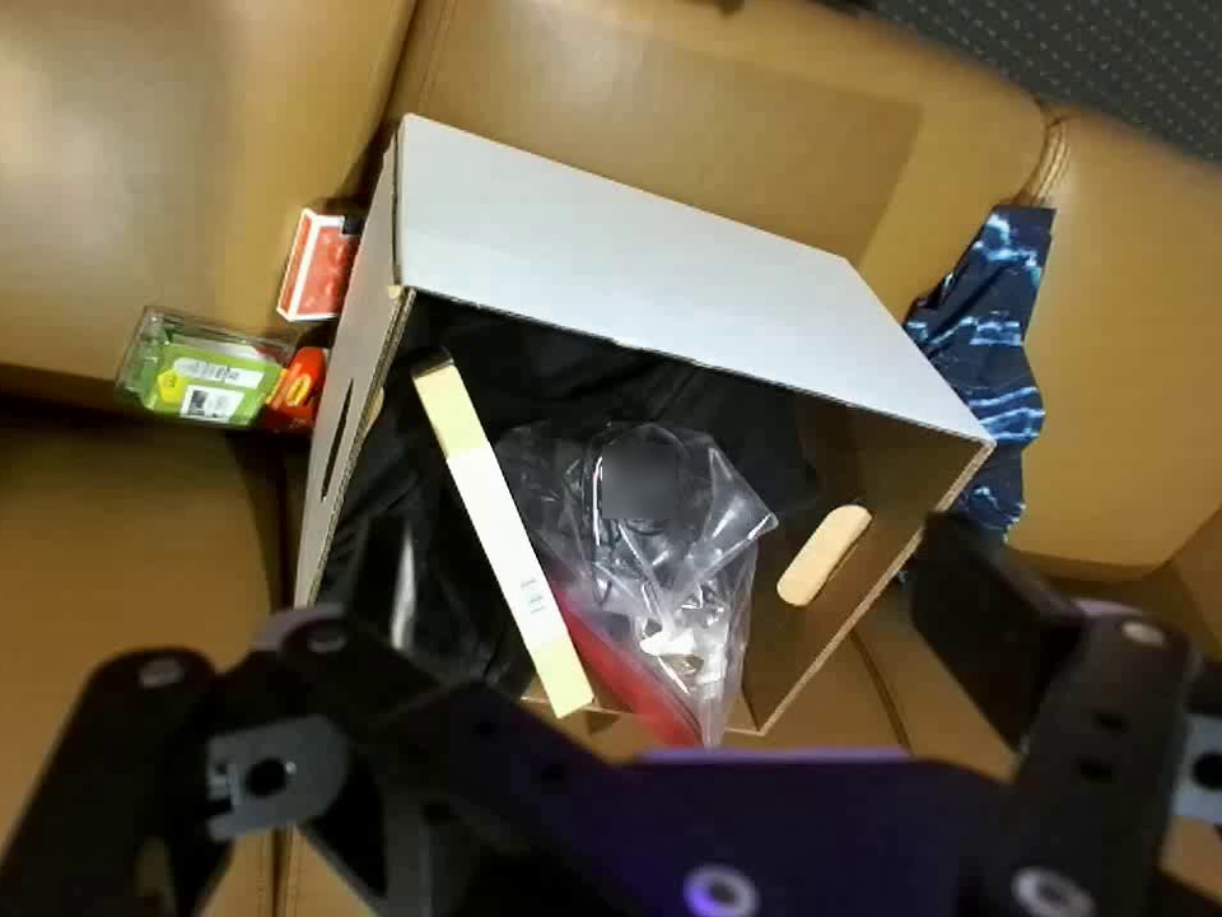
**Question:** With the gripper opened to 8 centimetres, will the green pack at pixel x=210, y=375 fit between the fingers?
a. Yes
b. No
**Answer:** b.

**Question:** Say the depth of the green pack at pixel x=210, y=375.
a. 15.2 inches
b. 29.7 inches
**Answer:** b.

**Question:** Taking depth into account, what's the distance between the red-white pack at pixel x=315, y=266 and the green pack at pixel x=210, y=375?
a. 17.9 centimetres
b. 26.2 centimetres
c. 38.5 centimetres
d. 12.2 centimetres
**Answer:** d.

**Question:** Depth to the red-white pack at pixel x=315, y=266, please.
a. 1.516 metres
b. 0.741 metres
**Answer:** b.

